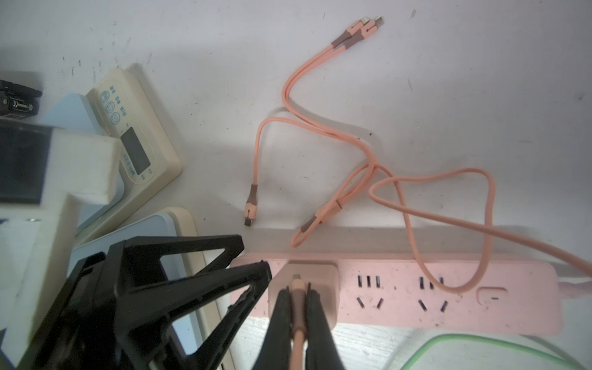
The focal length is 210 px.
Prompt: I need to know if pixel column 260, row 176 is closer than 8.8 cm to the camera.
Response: No

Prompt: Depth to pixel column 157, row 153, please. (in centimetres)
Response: 20.5 cm

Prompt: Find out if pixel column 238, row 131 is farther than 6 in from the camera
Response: Yes

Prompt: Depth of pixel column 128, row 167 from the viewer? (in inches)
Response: 8.2 in

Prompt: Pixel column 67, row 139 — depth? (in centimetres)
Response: 9.9 cm

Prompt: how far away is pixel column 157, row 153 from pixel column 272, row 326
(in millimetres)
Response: 200 mm

